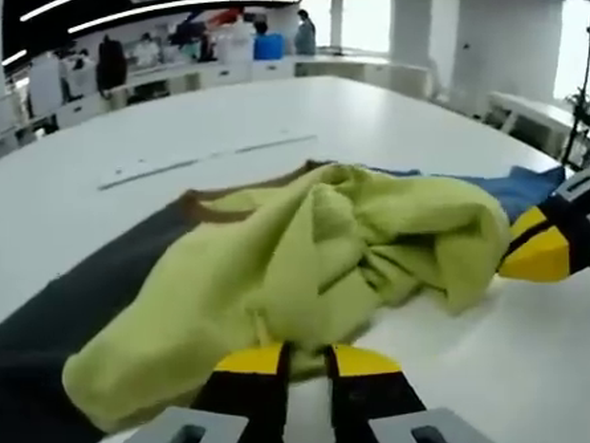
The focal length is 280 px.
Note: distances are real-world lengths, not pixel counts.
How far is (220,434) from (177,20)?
248.75 inches

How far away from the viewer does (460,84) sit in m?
3.435

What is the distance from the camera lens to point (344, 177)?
0.606ft

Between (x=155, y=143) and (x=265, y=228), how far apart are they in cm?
33.9

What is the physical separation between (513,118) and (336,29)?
4.531 metres

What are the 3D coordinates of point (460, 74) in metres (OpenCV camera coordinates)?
(2.538, -2.295, 3.374)

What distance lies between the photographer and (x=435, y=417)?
0.181 ft

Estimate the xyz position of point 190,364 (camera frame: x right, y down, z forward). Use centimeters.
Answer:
(-4.3, 5.8, 9.9)

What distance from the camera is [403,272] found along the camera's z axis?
14.8cm

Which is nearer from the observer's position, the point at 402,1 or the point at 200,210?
the point at 200,210

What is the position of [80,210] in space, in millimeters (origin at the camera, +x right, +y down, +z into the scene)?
(-232, -14, 239)

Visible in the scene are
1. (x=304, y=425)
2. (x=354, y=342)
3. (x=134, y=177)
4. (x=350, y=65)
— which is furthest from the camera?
(x=350, y=65)

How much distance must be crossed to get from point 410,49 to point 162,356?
4238 millimetres

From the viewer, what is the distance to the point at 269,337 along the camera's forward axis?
115 mm

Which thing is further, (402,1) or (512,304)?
(402,1)

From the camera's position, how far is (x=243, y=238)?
0.135 meters

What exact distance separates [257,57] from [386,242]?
2.406m

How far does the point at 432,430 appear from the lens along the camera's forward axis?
1.99 inches

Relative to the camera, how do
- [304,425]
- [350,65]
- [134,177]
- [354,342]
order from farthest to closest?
[350,65]
[134,177]
[354,342]
[304,425]

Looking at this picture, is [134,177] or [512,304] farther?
[134,177]

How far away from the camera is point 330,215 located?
15.4 centimetres

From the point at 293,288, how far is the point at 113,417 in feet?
0.345

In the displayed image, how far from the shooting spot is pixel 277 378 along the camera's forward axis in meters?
0.085
